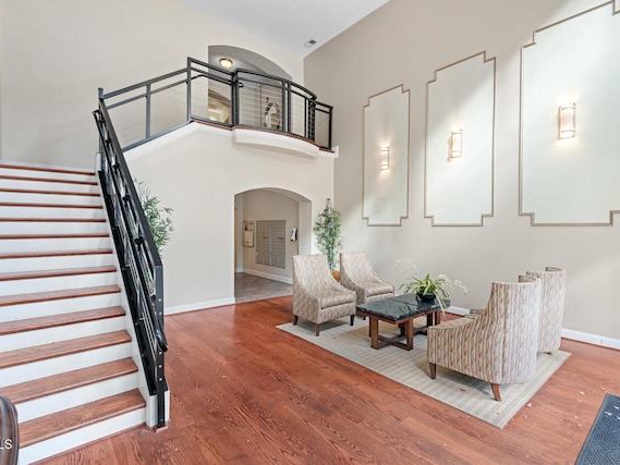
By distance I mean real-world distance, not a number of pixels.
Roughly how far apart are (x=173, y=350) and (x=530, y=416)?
11.3ft

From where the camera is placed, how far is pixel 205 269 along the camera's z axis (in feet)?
17.8

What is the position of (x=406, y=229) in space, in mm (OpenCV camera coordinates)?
(1759, -60, 5704)

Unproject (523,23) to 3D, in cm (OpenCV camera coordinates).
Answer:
(291, -285, 422)

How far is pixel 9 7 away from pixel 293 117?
5.21 meters

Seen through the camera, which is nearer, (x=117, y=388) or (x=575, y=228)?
(x=117, y=388)

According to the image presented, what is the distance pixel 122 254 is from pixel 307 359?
2.09m

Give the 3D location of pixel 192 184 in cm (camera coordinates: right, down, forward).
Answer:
(-188, -77, 523)

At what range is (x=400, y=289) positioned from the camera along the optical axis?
18.9ft

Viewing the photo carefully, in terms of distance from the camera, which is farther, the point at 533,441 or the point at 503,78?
the point at 503,78

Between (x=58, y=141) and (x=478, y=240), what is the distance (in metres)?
6.98

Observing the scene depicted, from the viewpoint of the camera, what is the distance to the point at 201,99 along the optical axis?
273 inches

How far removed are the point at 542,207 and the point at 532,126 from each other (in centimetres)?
109

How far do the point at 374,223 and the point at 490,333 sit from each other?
4016 millimetres

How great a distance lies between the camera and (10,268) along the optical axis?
292cm

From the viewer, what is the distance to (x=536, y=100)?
13.5ft

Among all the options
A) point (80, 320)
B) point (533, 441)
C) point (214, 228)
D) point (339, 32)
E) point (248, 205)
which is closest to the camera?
point (533, 441)

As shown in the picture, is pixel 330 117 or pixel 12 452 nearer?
pixel 12 452

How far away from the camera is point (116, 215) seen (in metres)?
3.45

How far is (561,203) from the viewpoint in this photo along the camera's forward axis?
12.8ft

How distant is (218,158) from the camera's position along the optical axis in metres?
5.51

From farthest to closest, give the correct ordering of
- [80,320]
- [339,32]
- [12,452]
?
[339,32] > [80,320] > [12,452]

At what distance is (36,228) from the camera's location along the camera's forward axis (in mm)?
3420
